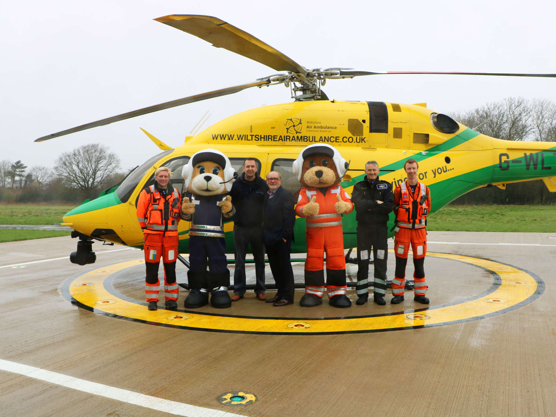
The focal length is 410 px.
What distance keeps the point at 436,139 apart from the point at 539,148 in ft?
6.28

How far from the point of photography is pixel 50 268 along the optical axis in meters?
8.39

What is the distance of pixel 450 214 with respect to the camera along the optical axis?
25.4 metres

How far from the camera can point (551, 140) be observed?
3539 centimetres

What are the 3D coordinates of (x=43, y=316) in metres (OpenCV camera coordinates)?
(-2.83, 1.30, 4.99)

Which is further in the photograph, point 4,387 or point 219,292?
point 219,292

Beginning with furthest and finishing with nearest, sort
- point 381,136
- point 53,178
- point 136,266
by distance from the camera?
1. point 53,178
2. point 136,266
3. point 381,136

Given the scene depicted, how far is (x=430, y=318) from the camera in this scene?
4.64 meters

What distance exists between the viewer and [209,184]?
17.3 feet

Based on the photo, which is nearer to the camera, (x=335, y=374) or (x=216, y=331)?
(x=335, y=374)

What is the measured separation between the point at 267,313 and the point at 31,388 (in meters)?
2.59

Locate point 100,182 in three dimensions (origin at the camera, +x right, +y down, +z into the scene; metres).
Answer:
(-18.41, -2.70, 42.67)

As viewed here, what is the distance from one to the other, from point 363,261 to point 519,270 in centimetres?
419

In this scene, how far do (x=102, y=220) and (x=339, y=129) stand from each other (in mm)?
3904

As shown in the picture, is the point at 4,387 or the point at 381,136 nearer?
the point at 4,387

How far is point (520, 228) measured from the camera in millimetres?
16961

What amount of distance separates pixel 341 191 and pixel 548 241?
1018cm

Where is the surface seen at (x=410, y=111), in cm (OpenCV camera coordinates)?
(221, -162, 669)

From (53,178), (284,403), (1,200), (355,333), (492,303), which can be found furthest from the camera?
(53,178)

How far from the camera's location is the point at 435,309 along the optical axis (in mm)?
5022

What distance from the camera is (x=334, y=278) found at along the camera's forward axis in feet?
17.1

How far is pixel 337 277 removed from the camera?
5201mm

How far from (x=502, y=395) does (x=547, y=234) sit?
1431cm
